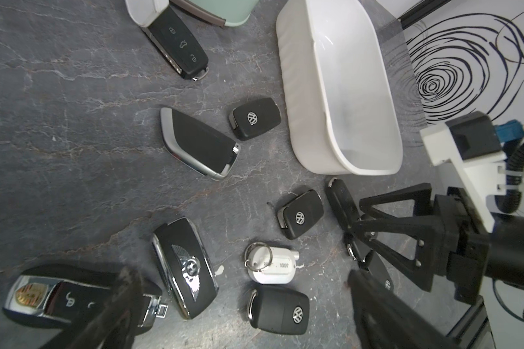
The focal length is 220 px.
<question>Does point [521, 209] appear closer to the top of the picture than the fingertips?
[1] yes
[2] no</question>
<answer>1</answer>
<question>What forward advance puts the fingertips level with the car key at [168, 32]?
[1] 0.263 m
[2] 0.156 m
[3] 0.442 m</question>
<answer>2</answer>
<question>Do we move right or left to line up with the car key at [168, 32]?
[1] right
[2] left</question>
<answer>2</answer>
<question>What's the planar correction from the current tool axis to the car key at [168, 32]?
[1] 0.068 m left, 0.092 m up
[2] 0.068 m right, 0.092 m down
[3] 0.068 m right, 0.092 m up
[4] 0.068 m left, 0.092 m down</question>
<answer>1</answer>
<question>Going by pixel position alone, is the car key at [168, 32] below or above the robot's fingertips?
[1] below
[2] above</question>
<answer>2</answer>
